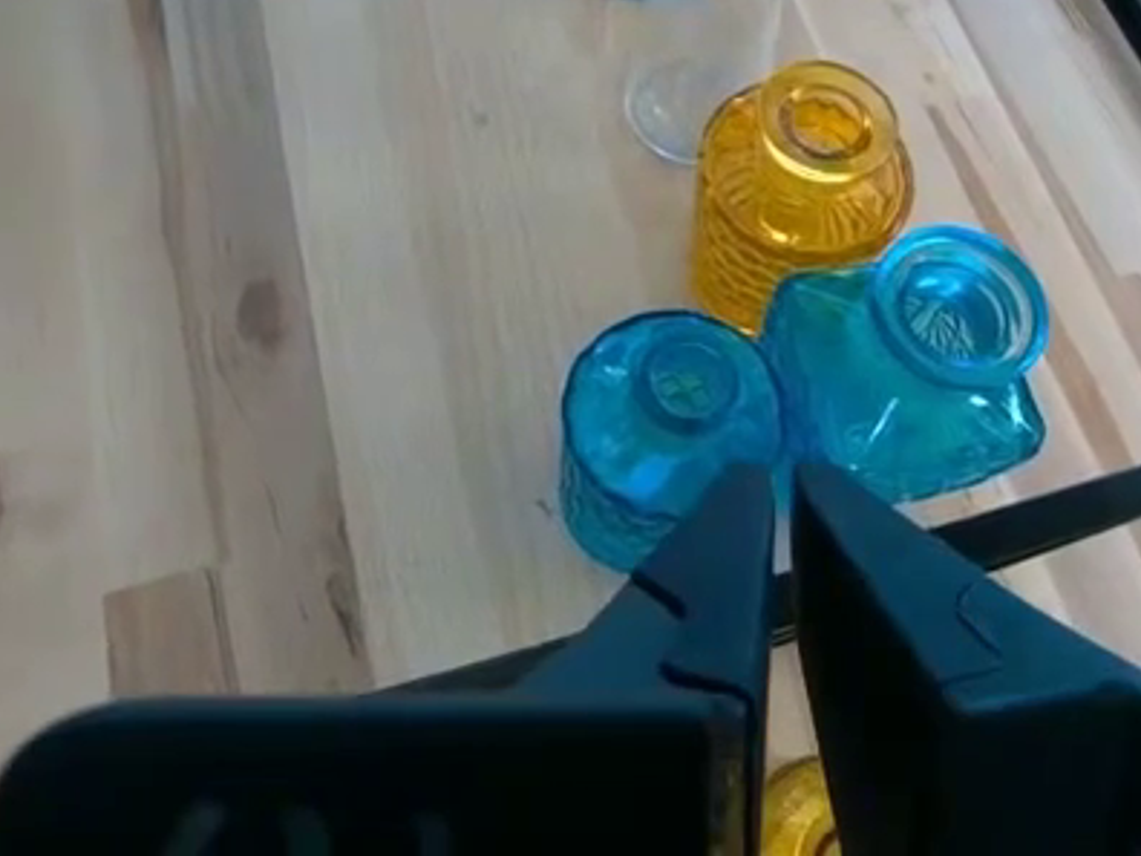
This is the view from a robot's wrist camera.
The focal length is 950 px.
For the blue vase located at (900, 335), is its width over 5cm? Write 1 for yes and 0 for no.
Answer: 1
